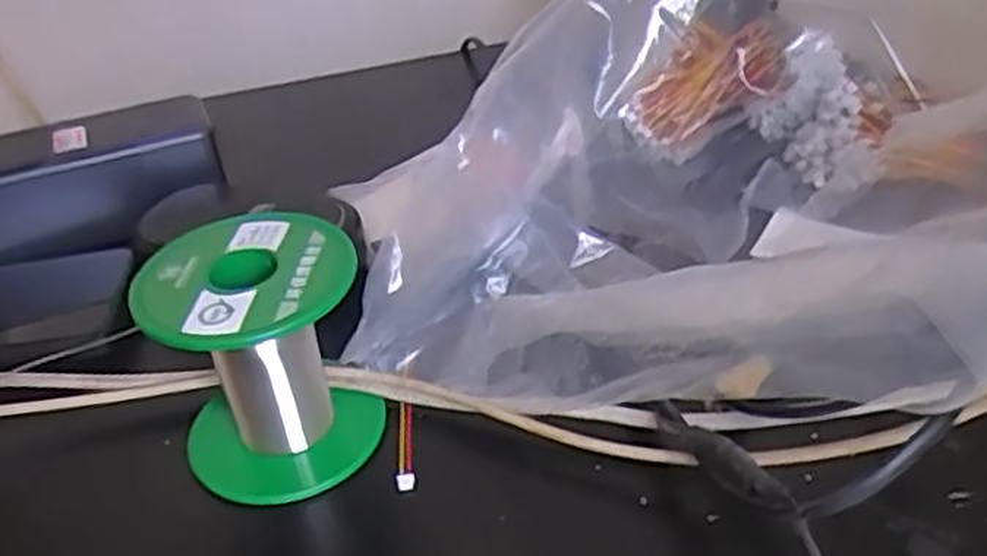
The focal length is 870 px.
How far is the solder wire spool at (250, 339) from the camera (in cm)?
29.0
